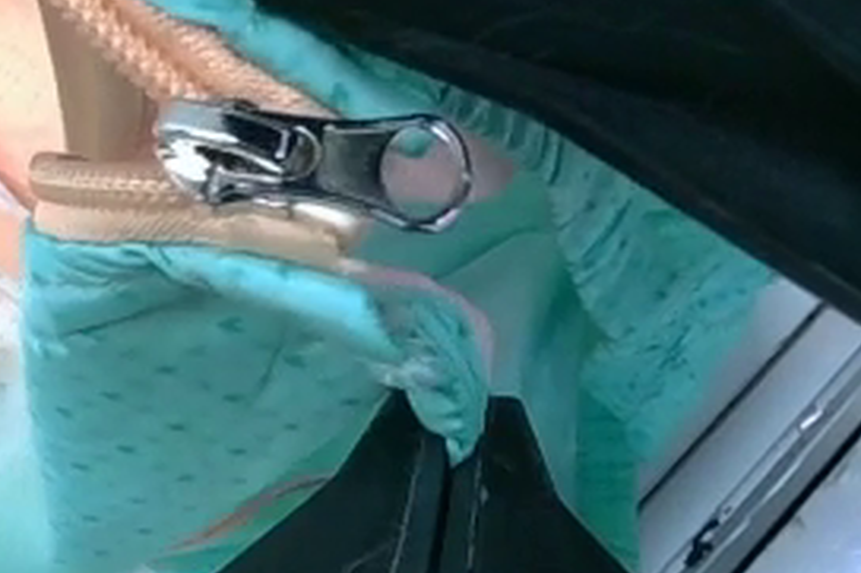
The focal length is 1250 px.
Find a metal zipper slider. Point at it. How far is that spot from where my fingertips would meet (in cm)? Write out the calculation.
Where the fingertips would meet: pixel (461, 410), depth ~ 14.9 cm
Metal zipper slider: pixel (229, 150), depth ~ 11.6 cm
Ahead = object depth - fingertip depth = 11.6 - 14.9 = -3.3 cm
Right of the fingertips ~ -2.0 cm
Down from the fingertips ~ -2.8 cm
Straight-line distance = sqrt(ahead**2 + right**2 + down**2) = sqrt((-3.3)**2 + (-2.0)**2 + (-2.8)**2) = 4.8 cm
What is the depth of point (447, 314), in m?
0.13
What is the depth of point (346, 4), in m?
0.11
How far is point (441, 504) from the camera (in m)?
0.10
